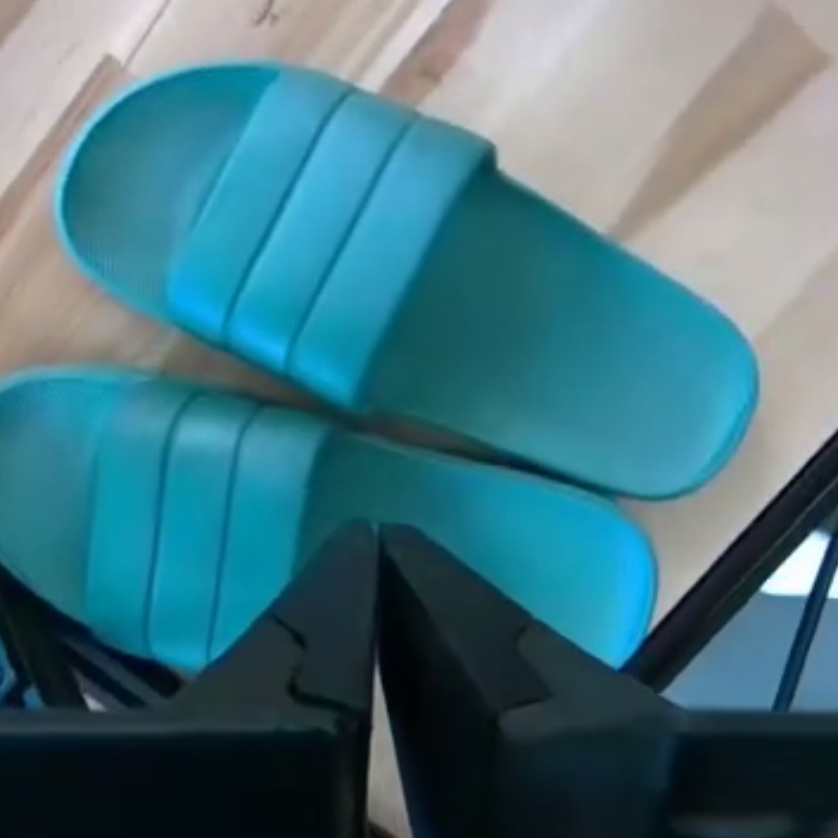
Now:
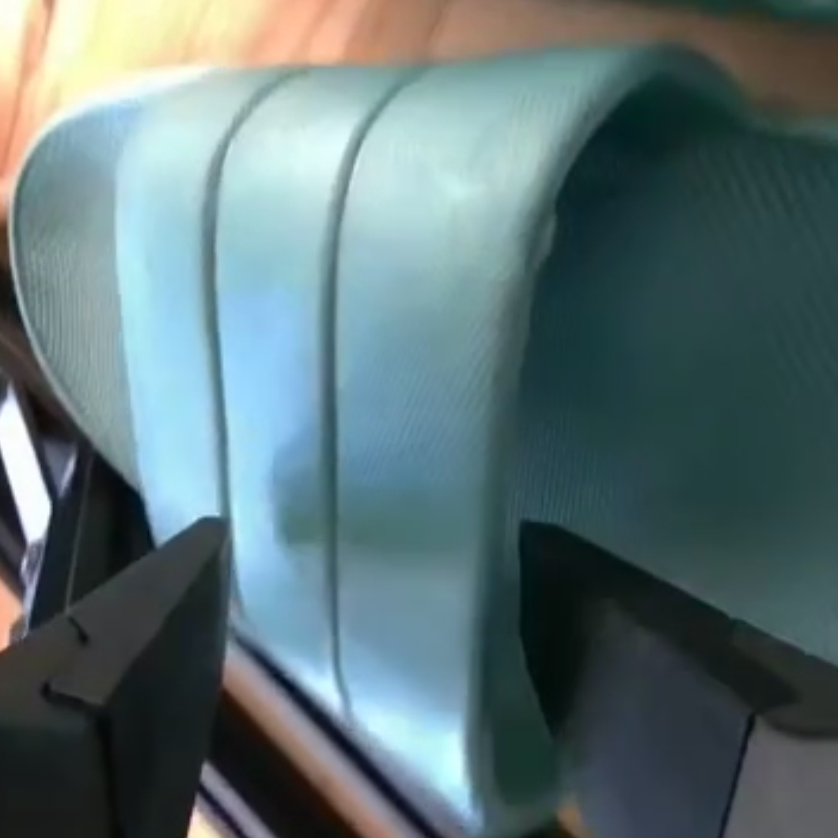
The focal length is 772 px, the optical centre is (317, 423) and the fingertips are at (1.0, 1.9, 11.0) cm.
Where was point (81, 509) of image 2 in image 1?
[3, 609]
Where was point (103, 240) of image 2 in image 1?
[44, 449]
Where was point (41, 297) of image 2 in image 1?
out of view
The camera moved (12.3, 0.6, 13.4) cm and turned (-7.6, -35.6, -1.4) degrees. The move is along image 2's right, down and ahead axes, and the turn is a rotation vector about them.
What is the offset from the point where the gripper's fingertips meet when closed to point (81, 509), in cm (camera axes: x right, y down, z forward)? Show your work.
Match in image 1: (3, 609)
Lens distortion: small
Corrected for the turn = (3, 609) rotated by (7.6, 35.6, 1.4) degrees = (501, 493)
Parallax in x = 501 − 81 = 420 px
Pixels from centre = 501 − 317 = 184 px
Depth = (focal length × move right − pixels from centre × move ahead) ÷ parallax = (772 × 12.3 − 184 × 13.4) ÷ 420 = (9495.6 − 2465.6) ÷ 420 = 7030 ÷ 420 = 16.7 cm
Right of the camera = (x − centre x) × depth ÷ focal length = (81 − 317) × 16.7 ÷ 772 = -5.1 cm
Down from the camera = (y − centre y) × depth ÷ focal length = (509 − 423) × 16.7 ÷ 772 = 1.9 cm
From the fingertips = (right, down, depth) − fingertips = (-5.1, 1.9, 16.7) − (1.0, 1.9, 11.0) = (-6.1, 0.0, 5.7) cm
Between the fingers? no
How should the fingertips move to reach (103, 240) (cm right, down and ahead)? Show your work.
Match in image 1: (44, 449)
Lens distortion: small
Corrected for the turn = (44, 449) rotated by (7.6, 35.6, 1.4) degrees = (542, 343)
Parallax in x = 542 − 103 = 439 px
Pixels from centre = 542 − 317 = 225 px
Depth = (focal length × move right − pixels from centre × move ahead) ÷ parallax = (772 × 12.3 − 225 × 13.4) ÷ 439 = (9495.6 − 3015) ÷ 439 = 6480.6 ÷ 439 = 14.8 cm
Right of the camera = (x − centre x) × depth ÷ focal length = (103 − 317) × 14.8 ÷ 772 = -4.1 cm
Down from the camera = (y − centre y) × depth ÷ focal length = (240 − 423) × 14.8 ÷ 772 = -3.5 cm
From the fingertips = (right, down, depth) − fingertips = (-4.1, -3.5, 14.8) − (1.0, 1.9, 11.0) = (-5.1, -5.4, 3.8) cm
Between the fingers? no
